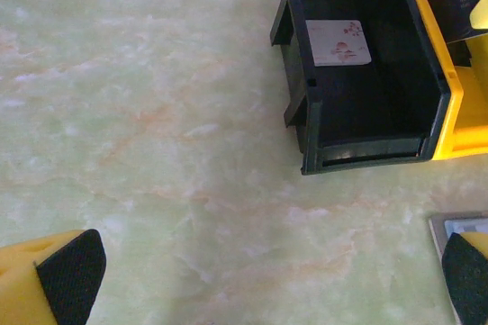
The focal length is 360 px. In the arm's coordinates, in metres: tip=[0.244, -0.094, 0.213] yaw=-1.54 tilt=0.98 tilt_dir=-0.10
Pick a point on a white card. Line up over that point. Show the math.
White card: at (337, 40)
Spot straight below the gripper: (224, 268)
Error right in the image ≈ 0.101 m
Error up in the image ≈ 0.224 m
Image right, in the arm's axes = (cos(yaw), sin(yaw)) = (cos(-1.54), sin(-1.54)) = (0.031, -1.000)
Image up, in the arm's axes = (-sin(yaw), cos(yaw)) = (1.000, 0.031)
Move = error right · image right + error up · image up = 0.101 · (0.031, -1.000) + 0.224 · (1.000, 0.031) = (0.227, -0.094) m
New position = tip + move = (0.244, -0.094) + (0.227, -0.094) = (0.471, -0.188) m
Distance to move = √(0.227² + (-0.094)²) = 0.246 m
Lined up before the move (within 0.02 m)? 0.246 ≥ 0.02, so no
